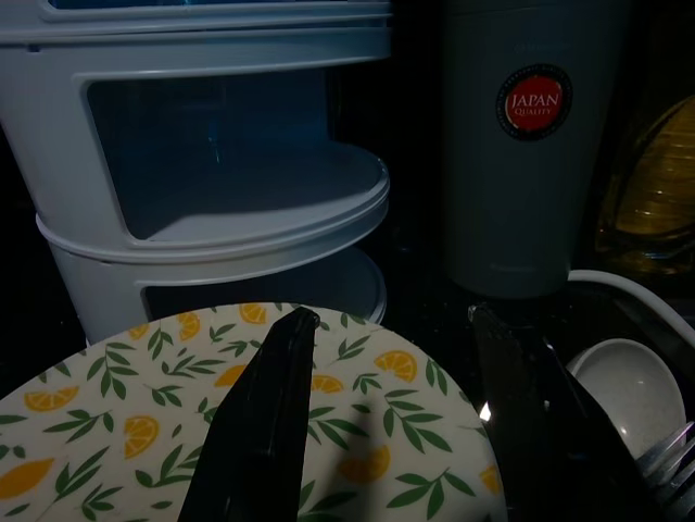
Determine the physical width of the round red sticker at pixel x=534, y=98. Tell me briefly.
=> Looks like 4.3 cm.
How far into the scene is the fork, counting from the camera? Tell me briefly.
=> It's 20.8 cm away.
